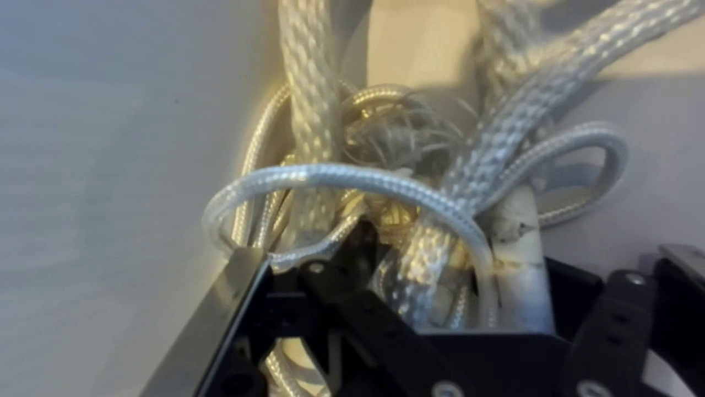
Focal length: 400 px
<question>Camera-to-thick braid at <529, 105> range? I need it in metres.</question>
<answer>0.116 m</answer>
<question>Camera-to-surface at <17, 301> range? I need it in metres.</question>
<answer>0.107 m</answer>
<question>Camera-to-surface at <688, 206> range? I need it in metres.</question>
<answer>0.137 m</answer>
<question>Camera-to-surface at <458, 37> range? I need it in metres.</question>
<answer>0.161 m</answer>
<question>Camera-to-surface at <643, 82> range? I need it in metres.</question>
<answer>0.139 m</answer>
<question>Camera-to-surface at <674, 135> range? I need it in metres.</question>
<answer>0.137 m</answer>
